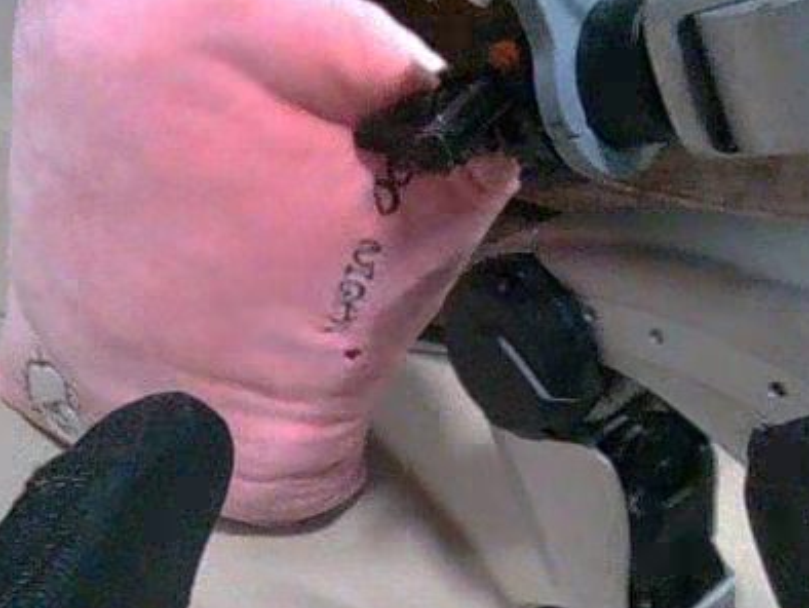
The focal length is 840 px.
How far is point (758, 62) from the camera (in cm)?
22.4
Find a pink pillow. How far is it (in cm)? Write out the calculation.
Location: (204, 249)
Endpoints: (11, 186), (490, 223)
Size in pixels = √((490 − 11)² + (223 − 186)²) = 480 px
Real size ≈ 25.3 cm
Distance = focal length × real size ÷ size in pixels = 840 × 25.3 ÷ 480 = 44.3 cm
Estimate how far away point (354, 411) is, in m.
0.502
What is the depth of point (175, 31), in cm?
35.4
